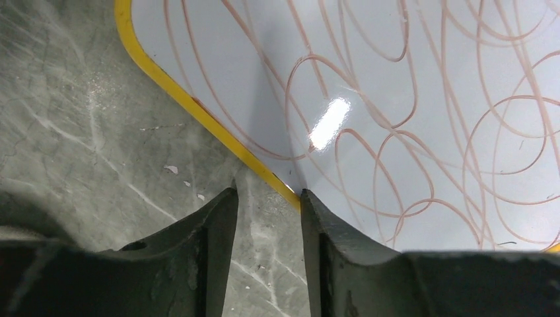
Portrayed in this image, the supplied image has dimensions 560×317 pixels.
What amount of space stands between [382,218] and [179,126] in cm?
12.2

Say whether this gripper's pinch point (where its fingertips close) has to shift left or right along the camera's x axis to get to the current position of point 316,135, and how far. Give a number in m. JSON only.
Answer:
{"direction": "right", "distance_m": 0.024}

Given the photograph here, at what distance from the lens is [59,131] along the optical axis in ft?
0.42

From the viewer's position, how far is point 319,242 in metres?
0.09

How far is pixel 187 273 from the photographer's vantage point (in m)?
0.08

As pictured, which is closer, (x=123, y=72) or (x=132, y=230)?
(x=123, y=72)

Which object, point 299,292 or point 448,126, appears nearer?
point 448,126

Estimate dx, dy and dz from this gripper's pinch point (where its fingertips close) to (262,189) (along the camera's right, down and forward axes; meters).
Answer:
(-0.003, -0.002, 0.003)

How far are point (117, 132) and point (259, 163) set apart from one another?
68 millimetres

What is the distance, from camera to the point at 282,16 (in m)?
0.11

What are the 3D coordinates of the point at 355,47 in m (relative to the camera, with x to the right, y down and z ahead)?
(0.033, -0.048, 0.121)

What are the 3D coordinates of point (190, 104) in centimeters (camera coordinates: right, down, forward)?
(-4.0, -2.5, 12.7)

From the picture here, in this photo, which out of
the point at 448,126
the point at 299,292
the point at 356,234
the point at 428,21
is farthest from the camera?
the point at 299,292

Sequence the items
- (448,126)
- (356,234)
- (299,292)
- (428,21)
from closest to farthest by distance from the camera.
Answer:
(356,234)
(428,21)
(448,126)
(299,292)

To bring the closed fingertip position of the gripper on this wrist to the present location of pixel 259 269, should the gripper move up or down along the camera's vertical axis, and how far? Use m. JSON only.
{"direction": "down", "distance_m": 0.052}

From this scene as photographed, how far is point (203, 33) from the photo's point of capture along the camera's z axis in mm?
115

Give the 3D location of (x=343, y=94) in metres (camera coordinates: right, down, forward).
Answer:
(0.029, -0.030, 0.130)

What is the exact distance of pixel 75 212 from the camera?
0.15m

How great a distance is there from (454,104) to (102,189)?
0.18 metres

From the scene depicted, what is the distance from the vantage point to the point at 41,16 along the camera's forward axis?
10.8 cm

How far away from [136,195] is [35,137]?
0.05 meters

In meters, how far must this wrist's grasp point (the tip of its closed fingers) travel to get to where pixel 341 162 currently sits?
0.04

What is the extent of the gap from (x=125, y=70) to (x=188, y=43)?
30mm

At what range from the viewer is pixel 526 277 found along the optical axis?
32 millimetres

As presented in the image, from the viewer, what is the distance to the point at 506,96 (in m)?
0.14
